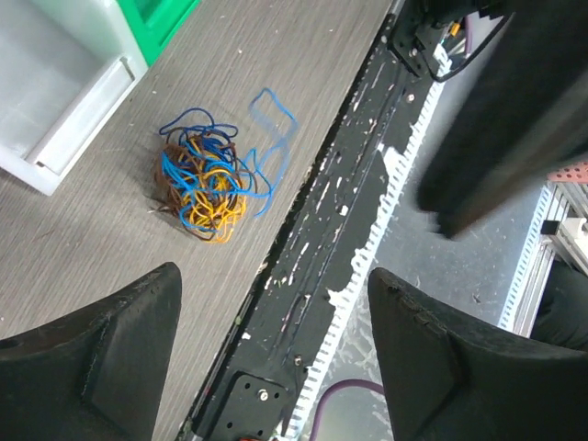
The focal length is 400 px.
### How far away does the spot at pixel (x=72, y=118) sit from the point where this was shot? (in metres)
0.258

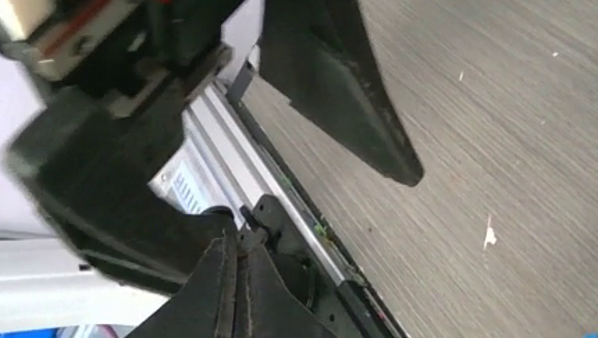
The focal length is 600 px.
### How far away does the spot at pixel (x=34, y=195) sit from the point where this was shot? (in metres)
0.130

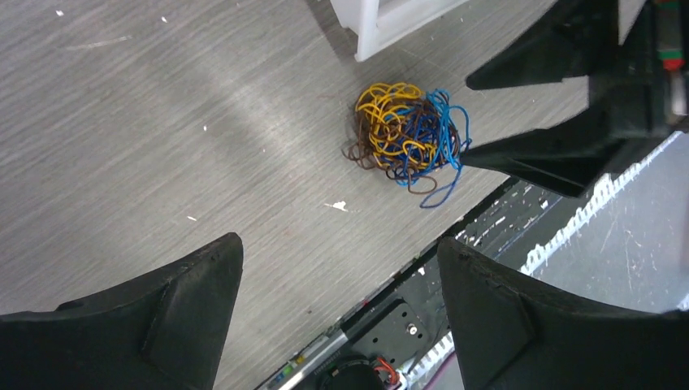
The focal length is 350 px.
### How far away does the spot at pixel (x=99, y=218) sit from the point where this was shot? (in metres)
0.244

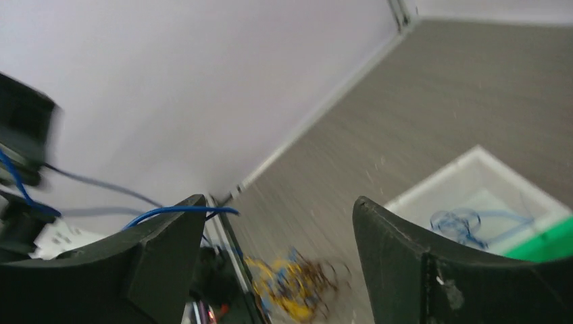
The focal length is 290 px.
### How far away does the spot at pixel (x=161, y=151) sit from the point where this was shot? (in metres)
0.711

